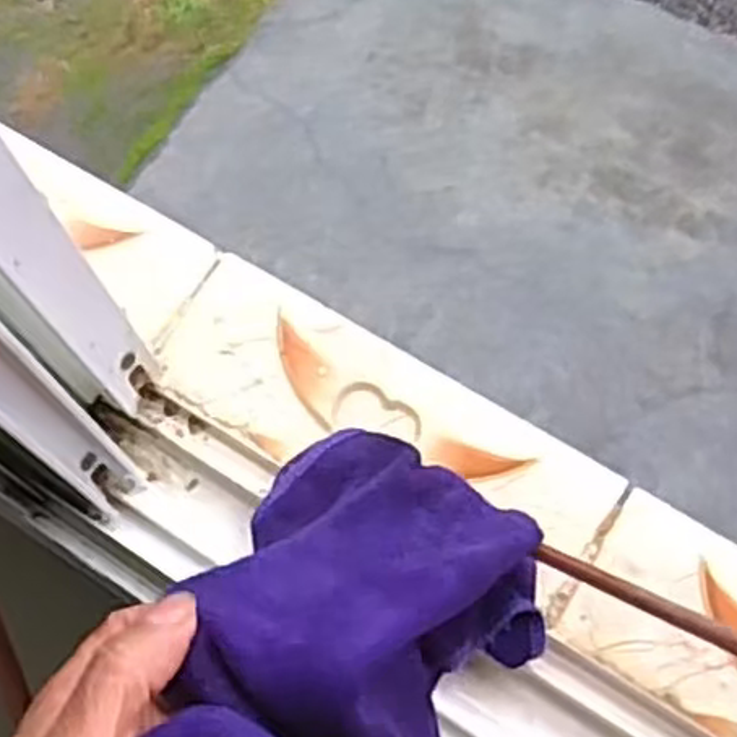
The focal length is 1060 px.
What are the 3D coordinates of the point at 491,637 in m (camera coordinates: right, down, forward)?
(0.043, 0.097, 0.372)

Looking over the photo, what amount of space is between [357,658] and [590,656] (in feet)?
0.441

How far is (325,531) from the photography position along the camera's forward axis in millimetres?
357

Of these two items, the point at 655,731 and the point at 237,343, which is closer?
the point at 655,731

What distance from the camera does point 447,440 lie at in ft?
1.416

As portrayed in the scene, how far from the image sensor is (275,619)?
0.317 meters

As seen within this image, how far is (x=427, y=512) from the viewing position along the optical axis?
0.370 meters

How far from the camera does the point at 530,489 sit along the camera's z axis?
42.5 cm

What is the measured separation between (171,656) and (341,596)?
0.061 m

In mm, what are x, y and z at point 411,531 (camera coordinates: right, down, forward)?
(15, 57, 361)

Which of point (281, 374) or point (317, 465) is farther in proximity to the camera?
point (281, 374)

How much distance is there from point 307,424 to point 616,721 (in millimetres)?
167

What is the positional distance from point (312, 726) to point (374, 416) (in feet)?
0.529

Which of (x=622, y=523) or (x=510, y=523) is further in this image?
(x=622, y=523)

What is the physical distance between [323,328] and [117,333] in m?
0.097

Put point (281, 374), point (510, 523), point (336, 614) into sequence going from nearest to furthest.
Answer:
point (336, 614), point (510, 523), point (281, 374)

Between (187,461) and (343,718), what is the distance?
0.531 feet

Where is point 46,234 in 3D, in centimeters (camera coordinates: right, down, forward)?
(-9.8, -4.0, 31.9)

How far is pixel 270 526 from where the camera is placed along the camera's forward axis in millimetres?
389

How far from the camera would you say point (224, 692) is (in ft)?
0.990

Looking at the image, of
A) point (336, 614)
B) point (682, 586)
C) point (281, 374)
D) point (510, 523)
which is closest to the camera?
point (336, 614)

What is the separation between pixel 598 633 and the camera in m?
0.400

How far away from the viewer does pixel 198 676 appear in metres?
0.303
